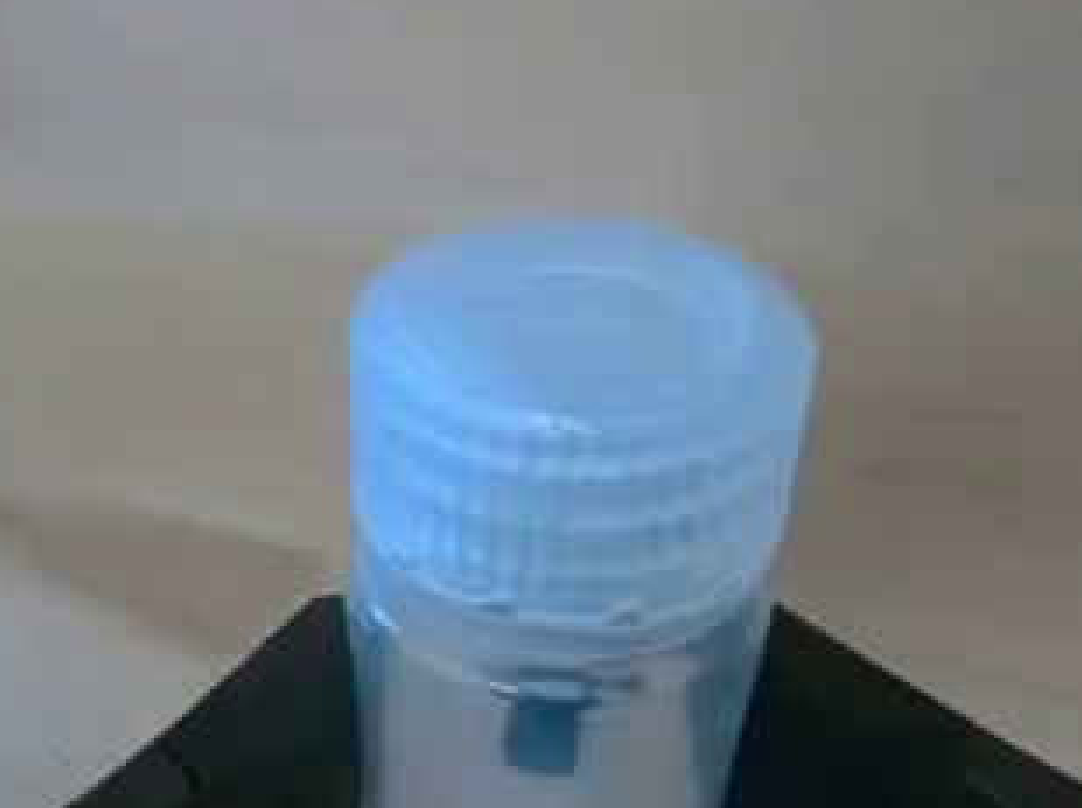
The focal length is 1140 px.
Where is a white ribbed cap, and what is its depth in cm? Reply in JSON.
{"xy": [579, 414], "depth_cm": 7.1}
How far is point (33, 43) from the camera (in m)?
0.15
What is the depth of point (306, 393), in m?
0.15
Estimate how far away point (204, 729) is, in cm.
7.6
